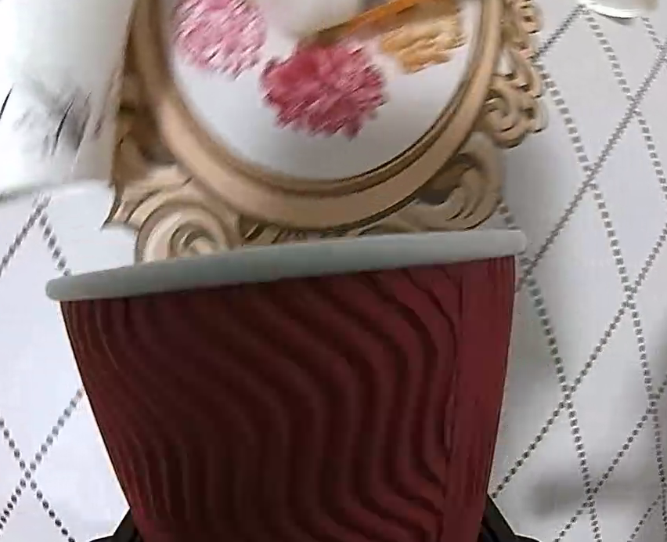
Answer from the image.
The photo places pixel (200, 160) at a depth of 17.6cm.
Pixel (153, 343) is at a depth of 5.9cm.
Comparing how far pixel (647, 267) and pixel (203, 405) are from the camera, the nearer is pixel (203, 405).
